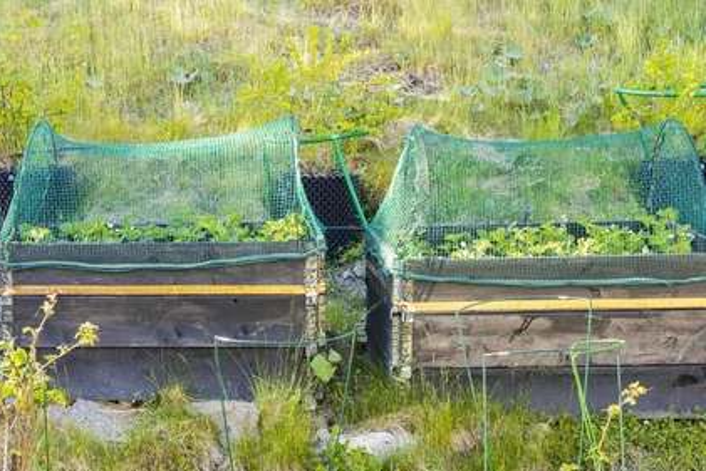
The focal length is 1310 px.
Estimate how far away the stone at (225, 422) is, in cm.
624.0
